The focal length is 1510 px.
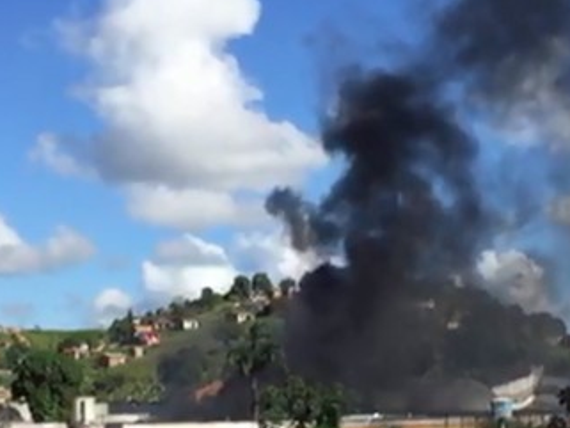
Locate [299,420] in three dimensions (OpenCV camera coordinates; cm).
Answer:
(57, 831, 6091)

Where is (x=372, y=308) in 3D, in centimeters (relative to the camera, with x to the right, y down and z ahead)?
(427, 463, 7413)

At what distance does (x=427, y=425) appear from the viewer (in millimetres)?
72068

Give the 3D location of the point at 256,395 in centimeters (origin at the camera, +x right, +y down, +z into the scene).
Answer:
(-148, 946, 7889)

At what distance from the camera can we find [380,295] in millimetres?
74005

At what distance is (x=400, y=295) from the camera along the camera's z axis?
74.4 metres

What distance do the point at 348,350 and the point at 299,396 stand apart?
25.2 feet

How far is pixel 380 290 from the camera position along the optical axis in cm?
7388

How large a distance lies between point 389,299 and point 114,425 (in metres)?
14.7

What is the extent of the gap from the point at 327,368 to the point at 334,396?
45.5 ft

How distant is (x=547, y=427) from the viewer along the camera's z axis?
6782 cm

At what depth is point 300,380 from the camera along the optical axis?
7395cm

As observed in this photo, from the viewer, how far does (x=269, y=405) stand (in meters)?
73.4

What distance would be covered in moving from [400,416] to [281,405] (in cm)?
754

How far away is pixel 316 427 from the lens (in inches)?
2069

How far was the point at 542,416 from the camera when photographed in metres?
78.9
